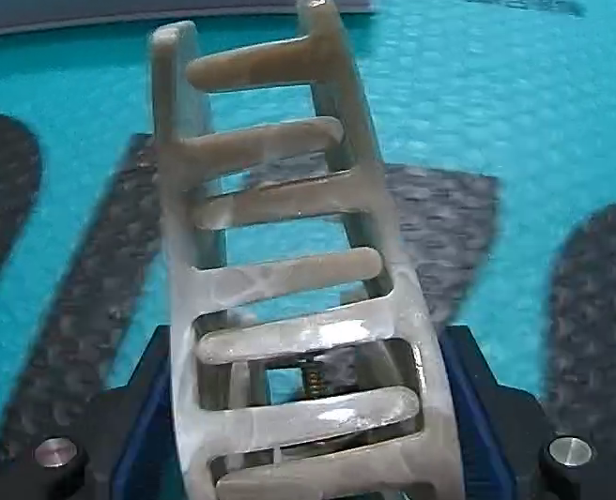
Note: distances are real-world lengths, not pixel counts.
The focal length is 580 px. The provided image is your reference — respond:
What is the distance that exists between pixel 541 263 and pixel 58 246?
129 millimetres

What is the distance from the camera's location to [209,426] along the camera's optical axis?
0.253 ft

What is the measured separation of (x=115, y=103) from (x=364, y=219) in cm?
12.3

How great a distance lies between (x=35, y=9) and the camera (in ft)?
0.664

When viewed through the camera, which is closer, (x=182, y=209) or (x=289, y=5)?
(x=182, y=209)

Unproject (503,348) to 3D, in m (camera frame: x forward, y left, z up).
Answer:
(0.128, -0.045, -0.024)

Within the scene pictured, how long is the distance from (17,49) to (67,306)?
0.419 feet

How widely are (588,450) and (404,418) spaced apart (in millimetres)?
28

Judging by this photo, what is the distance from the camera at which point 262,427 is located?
7.7cm

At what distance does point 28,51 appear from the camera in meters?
0.203

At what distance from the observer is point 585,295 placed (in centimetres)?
13.4

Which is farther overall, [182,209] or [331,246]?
[331,246]

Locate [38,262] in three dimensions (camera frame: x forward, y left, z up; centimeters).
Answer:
(14.8, 7.4, -0.5)

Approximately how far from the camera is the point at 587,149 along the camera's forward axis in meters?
0.159

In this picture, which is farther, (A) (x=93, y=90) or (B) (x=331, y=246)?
(A) (x=93, y=90)

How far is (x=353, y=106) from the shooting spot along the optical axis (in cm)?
9.2

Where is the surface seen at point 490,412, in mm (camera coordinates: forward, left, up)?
(86, -29, -26)

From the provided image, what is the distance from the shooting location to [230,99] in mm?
177

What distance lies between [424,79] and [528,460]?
5.27 inches

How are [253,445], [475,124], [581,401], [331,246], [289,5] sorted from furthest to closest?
[289,5] → [475,124] → [331,246] → [581,401] → [253,445]

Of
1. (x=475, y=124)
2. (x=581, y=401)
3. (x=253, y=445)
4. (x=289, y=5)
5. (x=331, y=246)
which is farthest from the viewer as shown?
(x=289, y=5)

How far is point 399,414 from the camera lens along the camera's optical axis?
7.9 cm

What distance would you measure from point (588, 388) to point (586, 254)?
0.037 m
